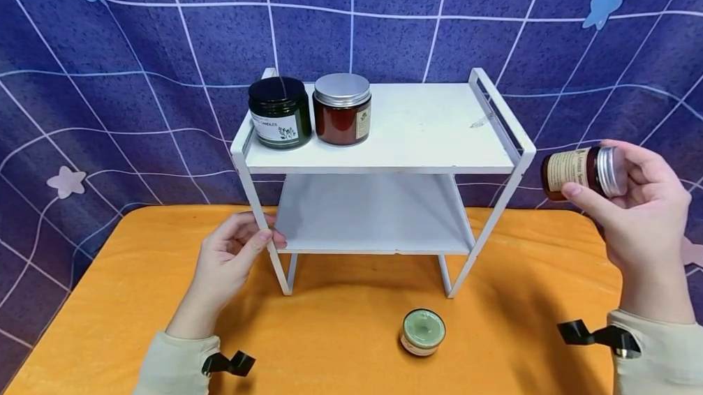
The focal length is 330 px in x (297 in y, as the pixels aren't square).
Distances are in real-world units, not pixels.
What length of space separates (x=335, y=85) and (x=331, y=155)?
0.077 m

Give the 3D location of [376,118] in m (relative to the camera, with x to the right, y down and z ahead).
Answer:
(0.031, -0.106, 0.403)

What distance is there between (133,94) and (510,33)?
54.2 cm

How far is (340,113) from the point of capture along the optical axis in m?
0.342

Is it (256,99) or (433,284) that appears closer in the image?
(256,99)

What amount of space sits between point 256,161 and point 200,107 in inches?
9.04

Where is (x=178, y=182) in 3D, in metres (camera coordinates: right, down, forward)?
(-0.348, -0.033, 0.664)

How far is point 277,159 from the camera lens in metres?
0.349

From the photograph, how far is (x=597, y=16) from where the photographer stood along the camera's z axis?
414mm

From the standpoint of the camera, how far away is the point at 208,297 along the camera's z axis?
38.4cm

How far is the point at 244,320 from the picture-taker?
54.3cm

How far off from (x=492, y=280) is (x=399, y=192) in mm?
260

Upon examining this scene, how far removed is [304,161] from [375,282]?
1.109 ft

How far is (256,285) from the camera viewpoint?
592mm

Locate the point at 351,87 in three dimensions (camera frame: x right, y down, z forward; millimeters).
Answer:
(0, -120, 329)

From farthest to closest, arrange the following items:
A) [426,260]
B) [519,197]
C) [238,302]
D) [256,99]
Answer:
[519,197] → [426,260] → [238,302] → [256,99]

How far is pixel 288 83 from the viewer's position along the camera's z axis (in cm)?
32.7

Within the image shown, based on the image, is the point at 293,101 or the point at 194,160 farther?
the point at 194,160

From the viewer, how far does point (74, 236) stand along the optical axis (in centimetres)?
64.9

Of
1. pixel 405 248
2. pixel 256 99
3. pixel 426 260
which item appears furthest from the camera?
pixel 426 260

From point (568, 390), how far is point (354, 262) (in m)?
0.378

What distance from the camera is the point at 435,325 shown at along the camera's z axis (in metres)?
0.481

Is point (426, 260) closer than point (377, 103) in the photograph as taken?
No
